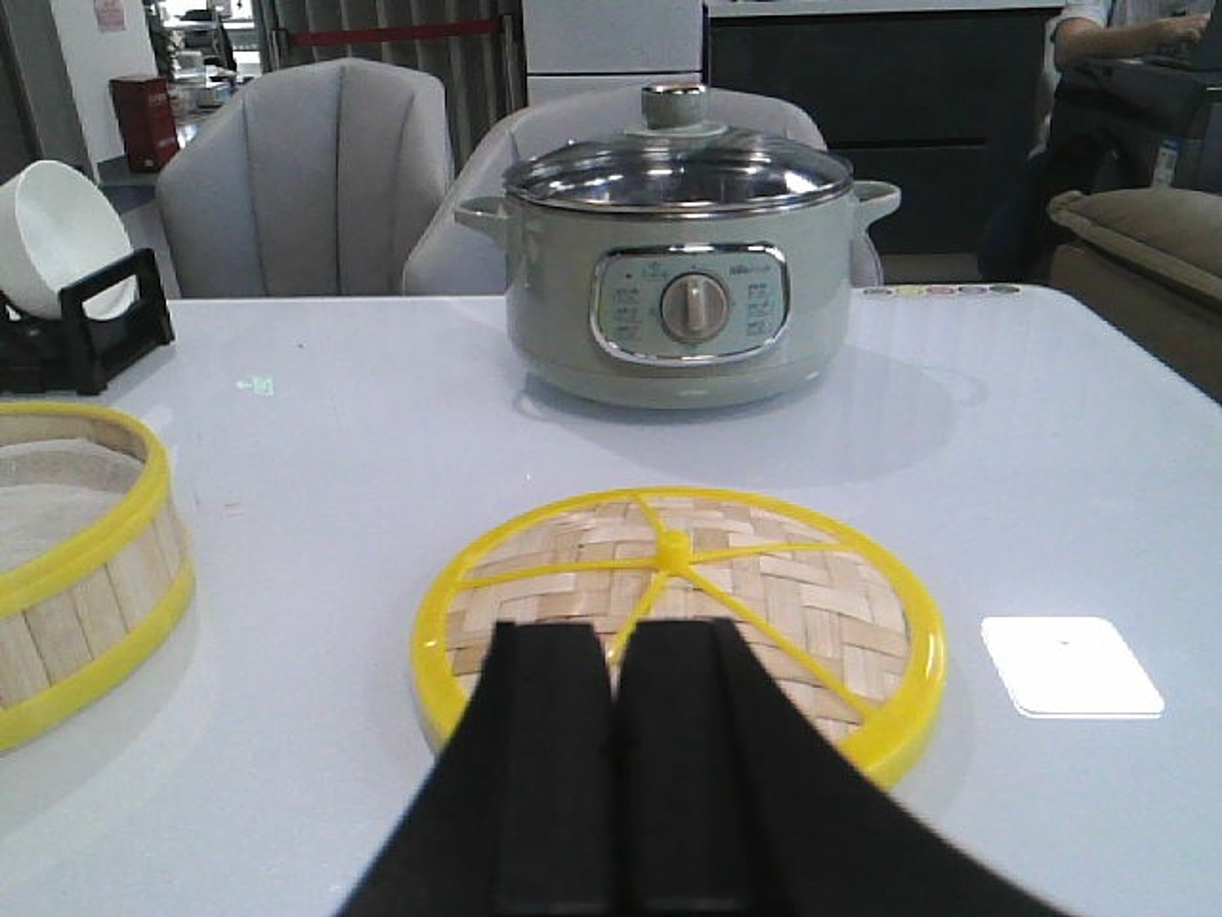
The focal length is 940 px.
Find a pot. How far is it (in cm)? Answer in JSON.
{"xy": [676, 247], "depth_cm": 55.1}
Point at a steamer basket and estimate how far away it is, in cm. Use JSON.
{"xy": [96, 602], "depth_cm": 38.4}
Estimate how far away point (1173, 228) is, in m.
1.351
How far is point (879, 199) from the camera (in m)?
0.636
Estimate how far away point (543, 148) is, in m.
1.007
